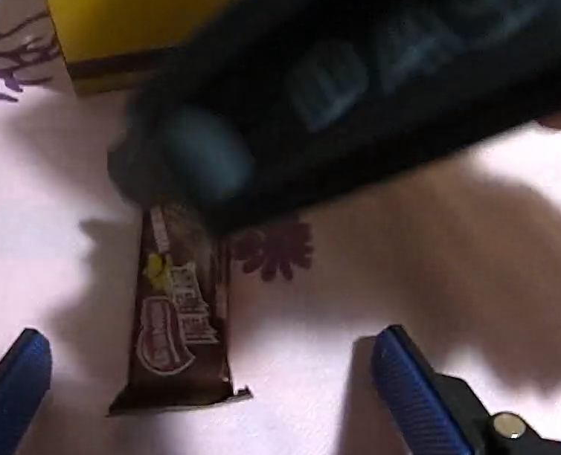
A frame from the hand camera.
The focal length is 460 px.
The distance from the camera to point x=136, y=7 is 15 cm.
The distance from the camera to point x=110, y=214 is 14 cm.
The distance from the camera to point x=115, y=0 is 14 cm.
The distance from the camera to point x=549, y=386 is 12 cm.
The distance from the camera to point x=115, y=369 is 11 cm.
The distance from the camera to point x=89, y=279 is 13 cm.
